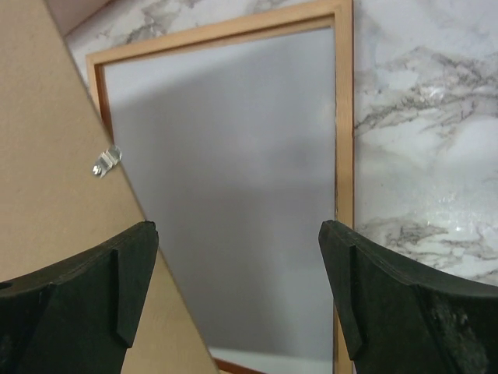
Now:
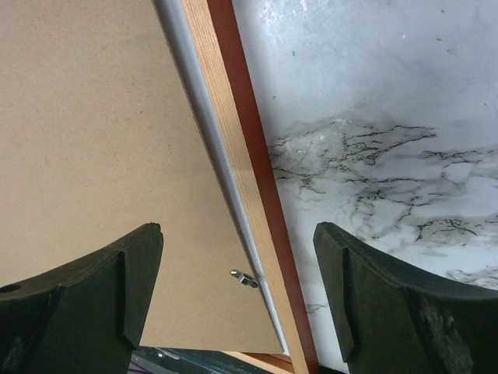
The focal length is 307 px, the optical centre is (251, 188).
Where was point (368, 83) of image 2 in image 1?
[417, 205]
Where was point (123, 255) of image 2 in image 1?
on the gripper
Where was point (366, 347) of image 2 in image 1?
on the gripper
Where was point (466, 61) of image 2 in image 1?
[461, 203]
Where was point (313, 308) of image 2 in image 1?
hidden
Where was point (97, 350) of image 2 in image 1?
on the gripper
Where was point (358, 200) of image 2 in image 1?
hidden
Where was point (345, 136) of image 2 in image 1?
[402, 228]
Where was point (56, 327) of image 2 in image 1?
on the gripper
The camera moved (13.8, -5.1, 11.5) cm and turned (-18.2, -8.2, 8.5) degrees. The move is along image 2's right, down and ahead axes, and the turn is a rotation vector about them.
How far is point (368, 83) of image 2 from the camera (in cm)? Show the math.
Match in image 1: (417, 205)
Lens distortion: small
Without the rotation = (417, 205) rotated by (18.2, 8.2, -8.5) degrees = (483, 70)
Disparity in x = 483 - 368 = 115 px
Pixels from centre = 483 - 251 = 232 px
Depth = (focal length * move right - pixels from centre * move ahead) / disparity = (307 * 13.8 - 232 * 11.5) / 115 = (4236.6 - 2668) / 115 = 1568.6 / 115 = 13.6 cm
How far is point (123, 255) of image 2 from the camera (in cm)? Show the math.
Match in image 1: it moves with the camera, so can't triangulate
Estimated depth ~ 10.2 cm
